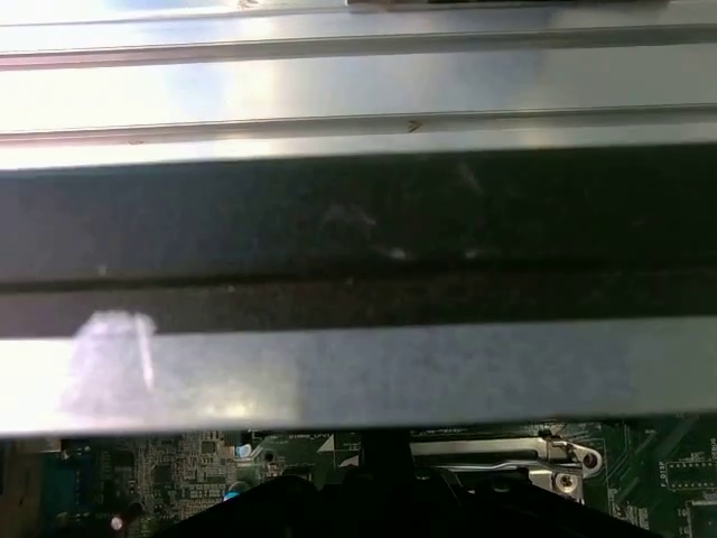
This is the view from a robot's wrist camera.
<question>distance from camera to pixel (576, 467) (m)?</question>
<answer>The range from the camera to pixel (576, 467) is 0.170 m.</answer>
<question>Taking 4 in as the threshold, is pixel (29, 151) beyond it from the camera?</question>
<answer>yep</answer>
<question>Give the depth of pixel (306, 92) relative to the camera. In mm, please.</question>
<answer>In camera coordinates, pixel (306, 92) has a depth of 215 mm.</answer>
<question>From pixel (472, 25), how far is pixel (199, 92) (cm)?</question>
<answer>The straight-line distance between pixel (472, 25) and pixel (199, 92) is 13.7 cm.</answer>
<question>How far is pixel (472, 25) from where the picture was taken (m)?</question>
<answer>The camera sees pixel (472, 25) at a depth of 0.216 m.</answer>
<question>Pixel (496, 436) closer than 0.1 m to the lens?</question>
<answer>nope</answer>
